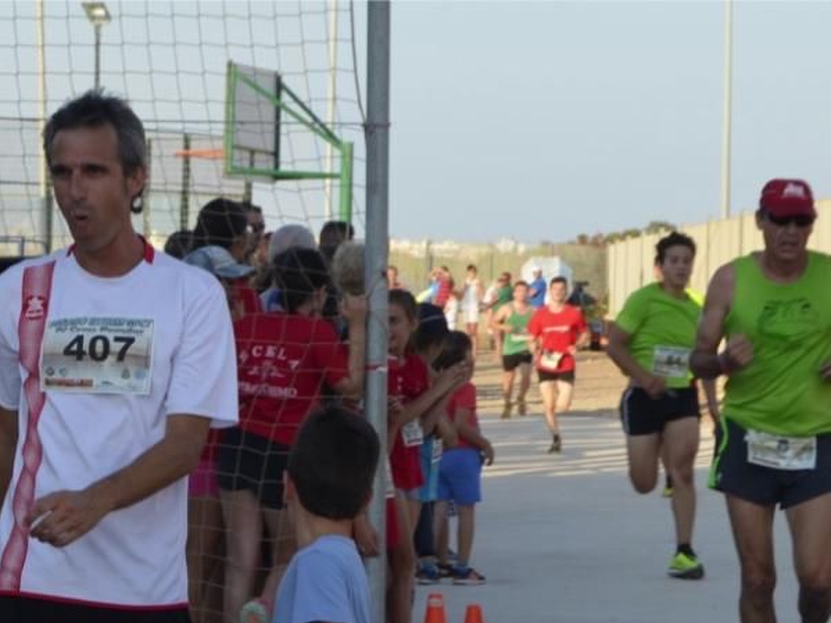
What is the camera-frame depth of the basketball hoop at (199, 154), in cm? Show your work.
Edge pixels: (174, 154), (223, 154)
Real size across the view ≈ 20.8 cm
Size in the image = 223 - 174 = 49 px
Focal length ≈ 3930 px
Distance from the camera = focal length · real size / size in the image = 3930 · 20.8 / 49 = 1668.2 cm
